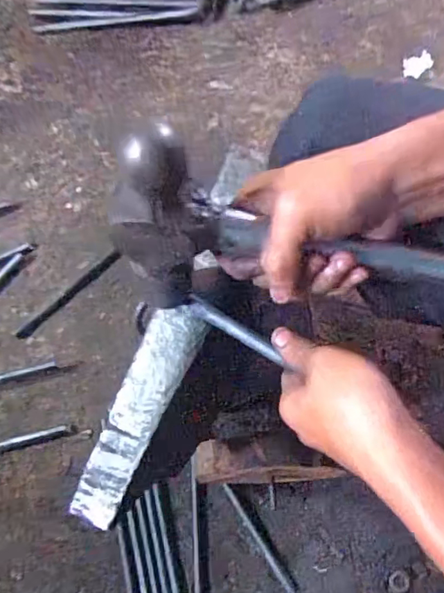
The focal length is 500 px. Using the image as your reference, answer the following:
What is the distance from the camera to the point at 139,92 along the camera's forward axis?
103.1 cm

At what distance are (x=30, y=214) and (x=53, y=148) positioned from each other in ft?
0.487

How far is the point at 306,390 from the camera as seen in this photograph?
301 millimetres

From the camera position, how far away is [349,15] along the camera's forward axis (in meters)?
1.058

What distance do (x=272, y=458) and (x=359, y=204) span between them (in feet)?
1.017

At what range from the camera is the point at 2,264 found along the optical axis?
34.44 inches

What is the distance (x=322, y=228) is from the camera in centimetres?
28.7

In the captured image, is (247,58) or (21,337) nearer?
(21,337)

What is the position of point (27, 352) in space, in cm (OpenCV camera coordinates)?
(-28.3, 9.5, 80.0)

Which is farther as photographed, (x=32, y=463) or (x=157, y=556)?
(x=32, y=463)

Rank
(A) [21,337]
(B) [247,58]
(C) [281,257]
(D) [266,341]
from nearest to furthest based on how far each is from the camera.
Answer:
(C) [281,257] < (D) [266,341] < (A) [21,337] < (B) [247,58]

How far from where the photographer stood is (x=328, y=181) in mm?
286

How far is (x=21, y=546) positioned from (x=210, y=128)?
2.366ft

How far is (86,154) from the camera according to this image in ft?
3.241

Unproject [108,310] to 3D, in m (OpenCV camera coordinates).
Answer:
(-0.163, 0.032, 0.799)

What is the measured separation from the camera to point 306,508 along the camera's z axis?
63.1 cm

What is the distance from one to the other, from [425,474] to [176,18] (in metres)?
1.082

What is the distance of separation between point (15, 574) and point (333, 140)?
851 mm

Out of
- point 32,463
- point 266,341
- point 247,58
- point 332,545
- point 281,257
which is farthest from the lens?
point 247,58

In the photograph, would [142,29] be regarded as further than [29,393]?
Yes

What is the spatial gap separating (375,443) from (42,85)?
3.458 feet

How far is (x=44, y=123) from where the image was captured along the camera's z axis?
41.20 inches

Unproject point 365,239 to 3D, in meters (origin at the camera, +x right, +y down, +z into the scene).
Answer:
(0.093, -0.032, 0.314)
